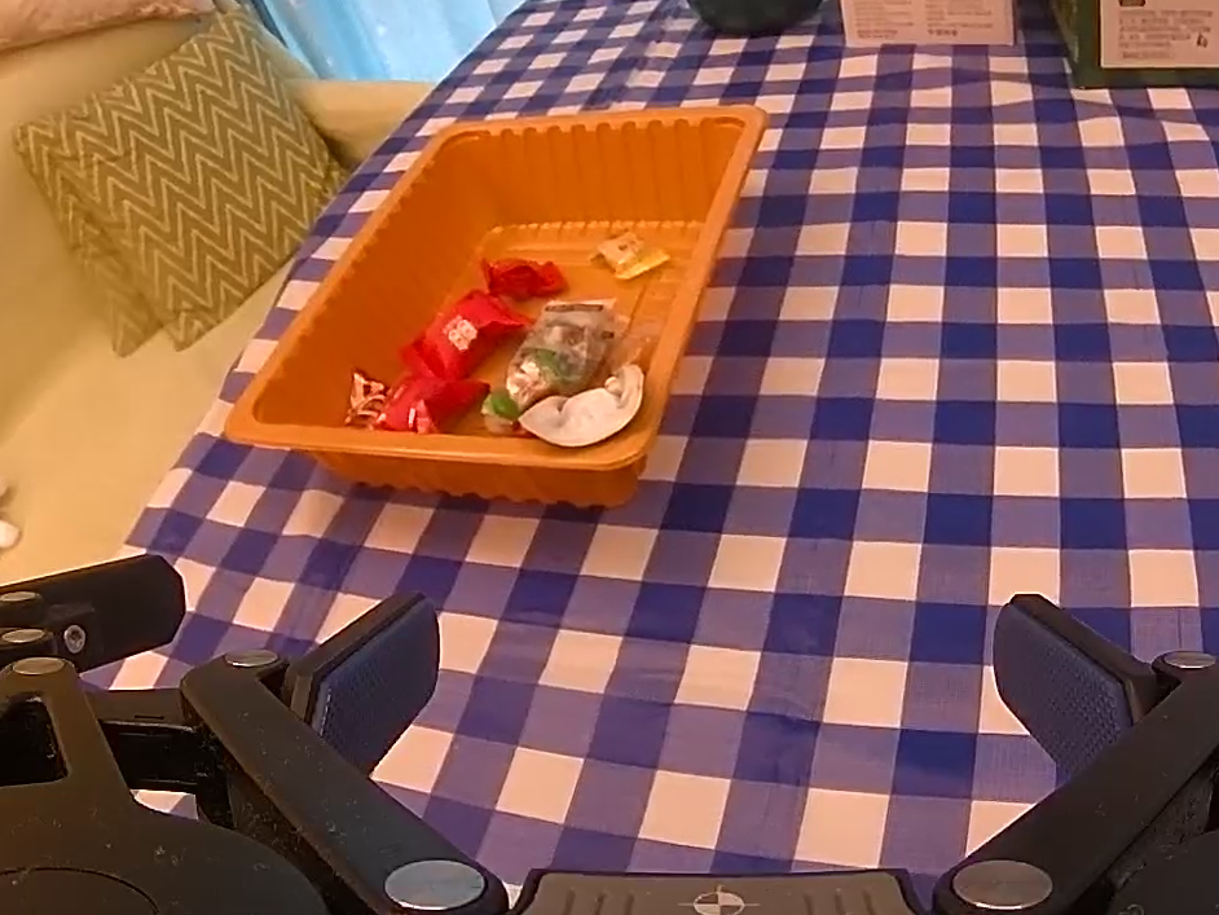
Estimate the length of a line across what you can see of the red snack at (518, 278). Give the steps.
True span ≈ 4.6 cm
Edge pixels: (484, 278), (564, 278)
Apparent span = 564 − 484 = 80 px
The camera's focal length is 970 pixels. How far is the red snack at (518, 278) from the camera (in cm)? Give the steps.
Distance from the camera = focal length × true span ÷ apparent span = 970 × 4.6 ÷ 80 = 55.8 cm
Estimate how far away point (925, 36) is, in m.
0.705
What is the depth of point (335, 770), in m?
0.070
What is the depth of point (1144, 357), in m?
0.434
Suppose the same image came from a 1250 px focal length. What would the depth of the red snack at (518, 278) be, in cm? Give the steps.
Distance from the camera = focal length × true span ÷ apparent span = 1250 × 4.6 ÷ 80 = 71.9 cm
